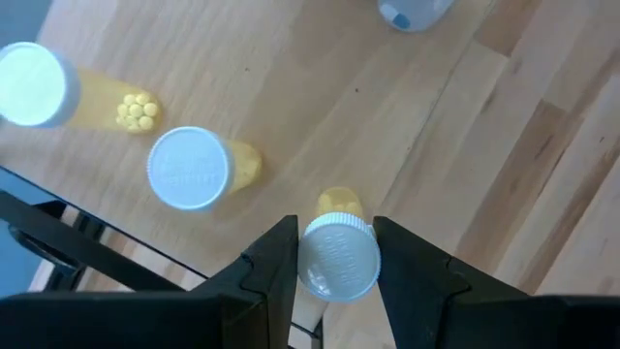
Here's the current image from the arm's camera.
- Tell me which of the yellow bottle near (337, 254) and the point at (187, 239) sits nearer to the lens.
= yellow bottle near (337, 254)
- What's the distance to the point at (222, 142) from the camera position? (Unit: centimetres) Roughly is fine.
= 10
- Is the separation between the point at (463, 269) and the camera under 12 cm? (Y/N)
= Y
